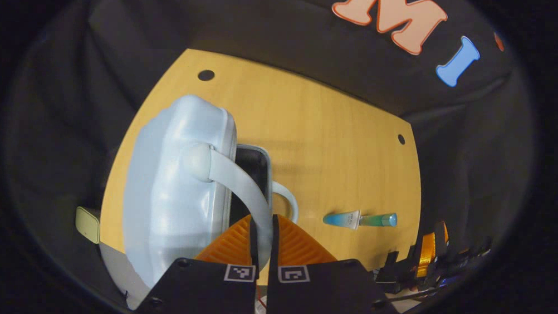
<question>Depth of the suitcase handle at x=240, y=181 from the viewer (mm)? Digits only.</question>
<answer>125</answer>
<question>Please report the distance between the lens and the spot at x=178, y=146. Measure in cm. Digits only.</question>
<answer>13.5</answer>
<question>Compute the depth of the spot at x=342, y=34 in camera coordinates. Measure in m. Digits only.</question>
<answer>0.370</answer>
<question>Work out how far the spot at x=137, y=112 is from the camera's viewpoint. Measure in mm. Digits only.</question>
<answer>693</answer>
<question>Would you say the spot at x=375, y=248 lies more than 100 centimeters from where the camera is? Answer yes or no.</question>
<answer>no</answer>
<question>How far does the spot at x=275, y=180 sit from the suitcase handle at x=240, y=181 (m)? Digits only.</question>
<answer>0.301</answer>
